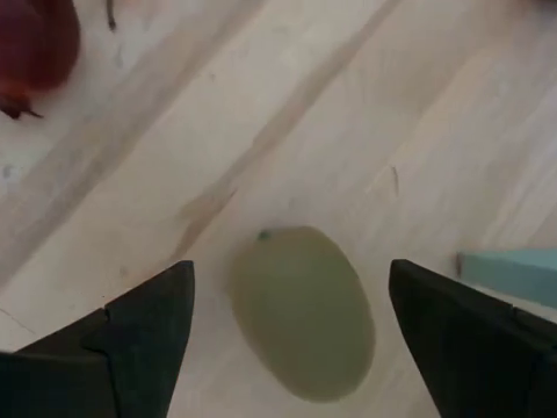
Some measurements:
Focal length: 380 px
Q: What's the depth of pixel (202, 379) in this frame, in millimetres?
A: 170 millimetres
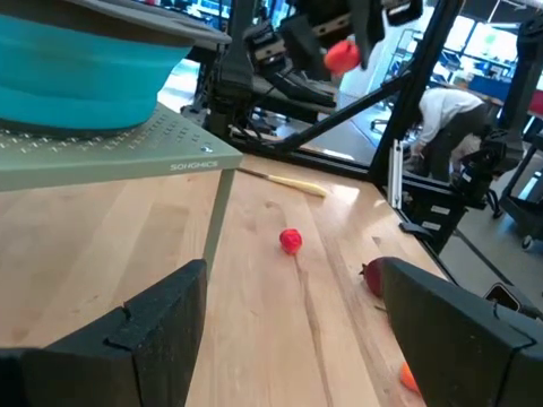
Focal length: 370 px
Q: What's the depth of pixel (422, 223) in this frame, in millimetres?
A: 874 millimetres
